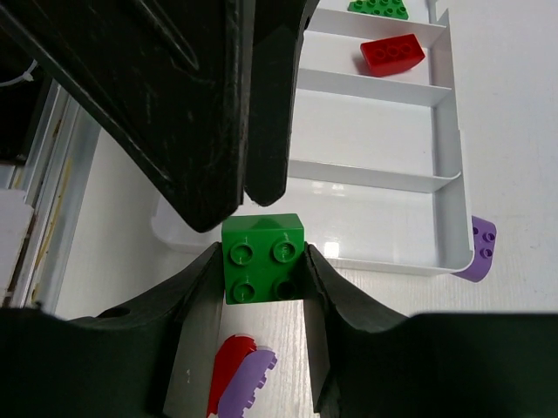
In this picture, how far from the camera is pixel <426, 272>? Around 0.296 meters.
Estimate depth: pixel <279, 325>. Around 0.297 meters.
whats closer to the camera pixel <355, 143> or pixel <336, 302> Pixel <336, 302>.
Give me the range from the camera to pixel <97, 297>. Around 0.290 meters.
